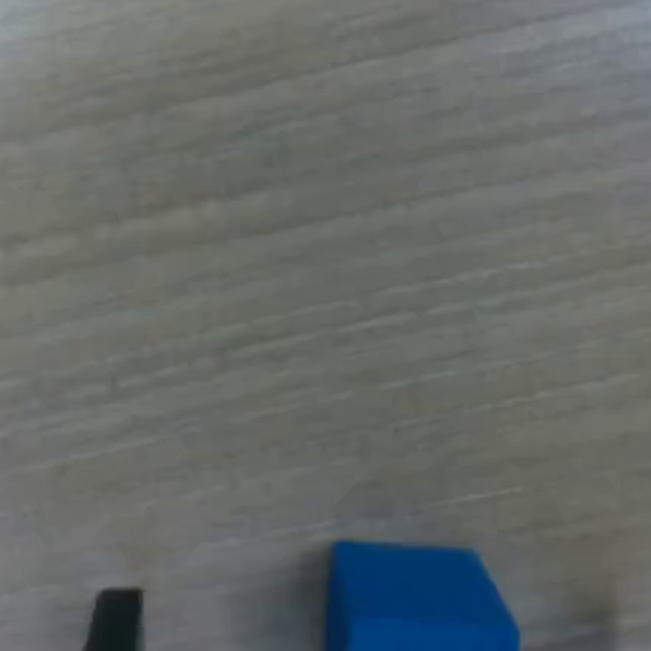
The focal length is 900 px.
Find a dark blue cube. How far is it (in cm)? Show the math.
Position in the image: (400, 598)
Endpoints: (329, 596), (499, 596)
Size in pixels = 499 - 329 = 170 px
Actual size: about 2.7 cm
Depth = focal length * actual size / size in pixels = 900 * 2.7 / 170 = 14.3 cm
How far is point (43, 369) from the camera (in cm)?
15.6
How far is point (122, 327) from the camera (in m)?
0.155
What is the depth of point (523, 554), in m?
0.160
